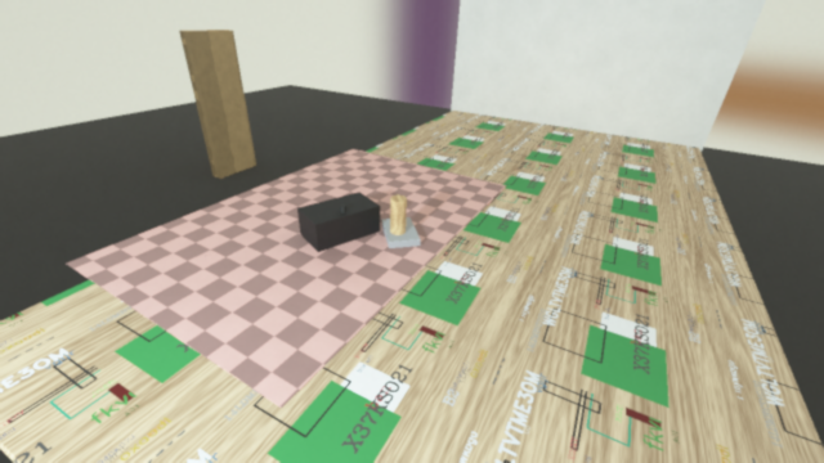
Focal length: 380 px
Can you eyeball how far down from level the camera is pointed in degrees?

Approx. 30 degrees

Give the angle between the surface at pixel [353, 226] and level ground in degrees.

Approx. 90 degrees

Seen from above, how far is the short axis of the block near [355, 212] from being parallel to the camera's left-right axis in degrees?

Approx. 51 degrees

